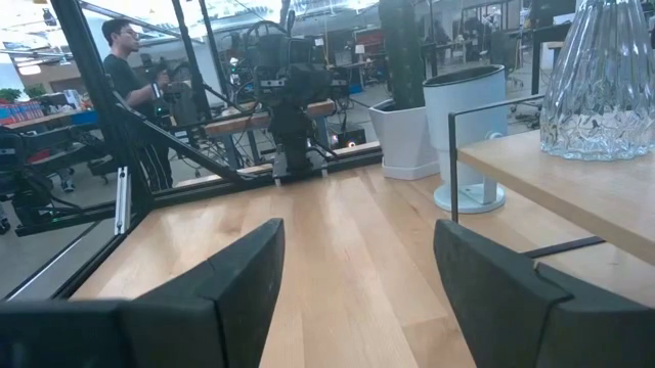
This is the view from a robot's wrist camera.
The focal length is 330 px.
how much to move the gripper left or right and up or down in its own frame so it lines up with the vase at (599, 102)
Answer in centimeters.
right by 17.0 cm; up by 3.0 cm
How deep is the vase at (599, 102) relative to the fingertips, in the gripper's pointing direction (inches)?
about 4.9 in
